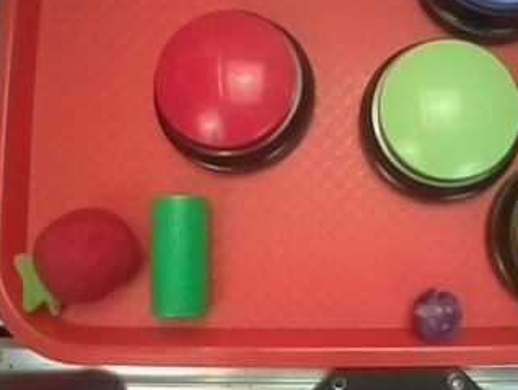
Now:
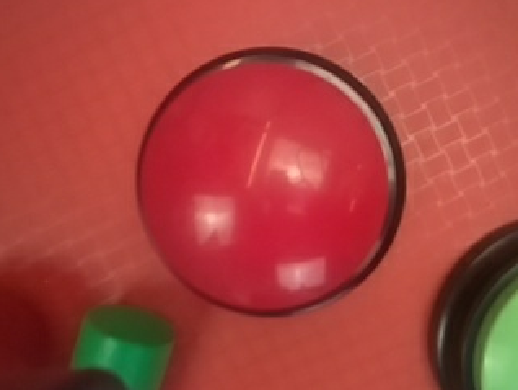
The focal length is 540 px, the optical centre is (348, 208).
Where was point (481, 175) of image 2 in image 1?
[355, 45]
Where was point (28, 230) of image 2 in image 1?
[105, 176]
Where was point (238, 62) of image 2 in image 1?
[190, 23]
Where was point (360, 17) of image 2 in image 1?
out of view
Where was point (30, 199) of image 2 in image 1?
[101, 158]
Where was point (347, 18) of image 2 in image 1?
out of view
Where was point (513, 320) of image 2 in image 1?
[390, 96]
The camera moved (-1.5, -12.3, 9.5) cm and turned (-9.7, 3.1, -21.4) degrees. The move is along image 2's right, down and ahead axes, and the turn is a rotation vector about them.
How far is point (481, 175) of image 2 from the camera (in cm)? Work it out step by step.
In image 1: (355, 45)
Lens distortion: small
With the camera's turn undone = (355, 45) rotated by (9.7, -3.1, 21.4) degrees = (406, -49)
Disparity in y = -49 − 175 = -224 px
Pixels from centre = -49 − 208 = -257 px
Depth = (focal length × move down − pixels from centre × move ahead) ÷ disparity = (540 × (-12.3) − (-257) × 9.5) ÷ (-224) = (-6642 − (-2441.5)) ÷ (-224) = -4200.5 ÷ (-224) = 18.8 cm
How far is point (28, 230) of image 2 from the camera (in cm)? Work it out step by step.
In image 1: (105, 176)
Lens distortion: too large to triangulate
Depth by eye ≈ 17.8 cm
